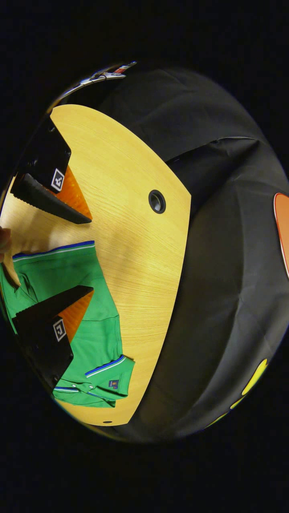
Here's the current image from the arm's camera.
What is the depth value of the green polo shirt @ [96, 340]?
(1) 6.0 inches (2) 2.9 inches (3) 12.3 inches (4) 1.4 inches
1
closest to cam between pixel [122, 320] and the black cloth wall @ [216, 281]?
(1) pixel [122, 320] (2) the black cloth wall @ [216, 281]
1
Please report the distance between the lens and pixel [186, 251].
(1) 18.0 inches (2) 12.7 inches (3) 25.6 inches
2
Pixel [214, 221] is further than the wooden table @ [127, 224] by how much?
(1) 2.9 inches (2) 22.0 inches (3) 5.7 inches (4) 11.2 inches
1
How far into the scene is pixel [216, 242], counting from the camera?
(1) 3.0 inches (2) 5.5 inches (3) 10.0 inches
3
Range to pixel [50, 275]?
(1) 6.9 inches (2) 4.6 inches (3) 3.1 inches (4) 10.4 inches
2
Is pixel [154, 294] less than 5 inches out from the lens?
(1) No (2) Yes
1
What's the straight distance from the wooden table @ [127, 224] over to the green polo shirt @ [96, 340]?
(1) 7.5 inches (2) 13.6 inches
1
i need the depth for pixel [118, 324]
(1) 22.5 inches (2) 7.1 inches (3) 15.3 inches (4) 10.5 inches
2
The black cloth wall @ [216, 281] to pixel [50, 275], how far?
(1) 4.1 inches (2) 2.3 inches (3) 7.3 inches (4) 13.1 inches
4
